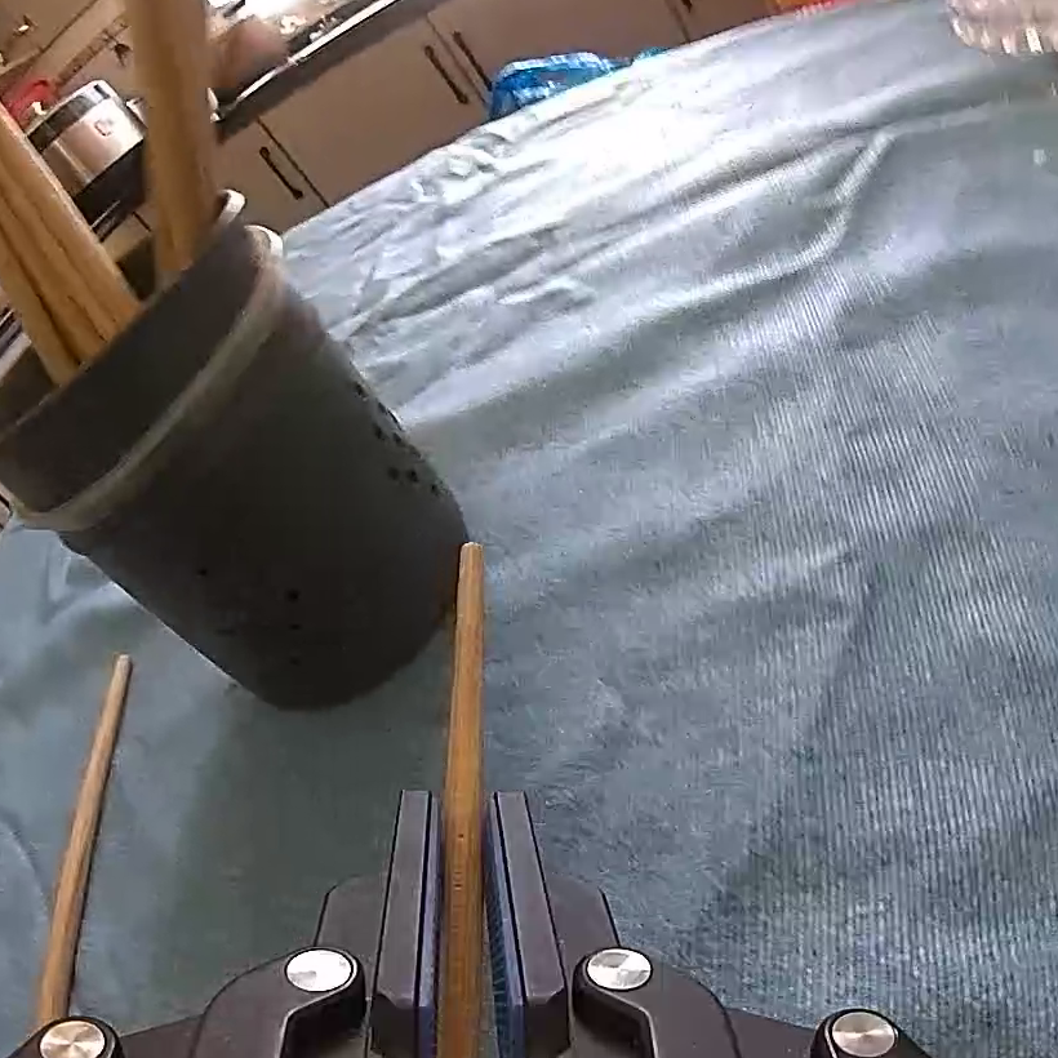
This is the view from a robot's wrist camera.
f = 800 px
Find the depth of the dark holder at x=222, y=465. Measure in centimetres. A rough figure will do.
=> Maybe 14 cm.
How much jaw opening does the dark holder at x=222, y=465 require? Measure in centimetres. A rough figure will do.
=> I'd estimate 7 cm.
